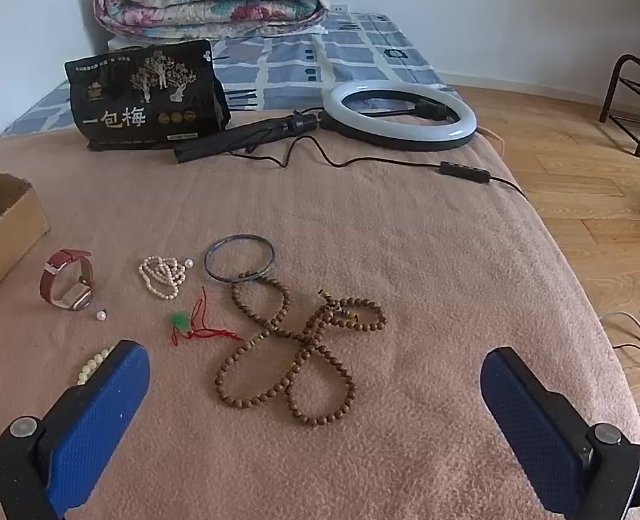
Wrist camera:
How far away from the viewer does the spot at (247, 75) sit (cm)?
80.9 cm
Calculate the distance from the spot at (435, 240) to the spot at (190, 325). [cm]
25.4 cm
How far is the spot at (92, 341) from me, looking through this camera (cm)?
30.8 cm
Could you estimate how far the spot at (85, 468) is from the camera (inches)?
2.7 in
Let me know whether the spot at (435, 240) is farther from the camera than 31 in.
nope
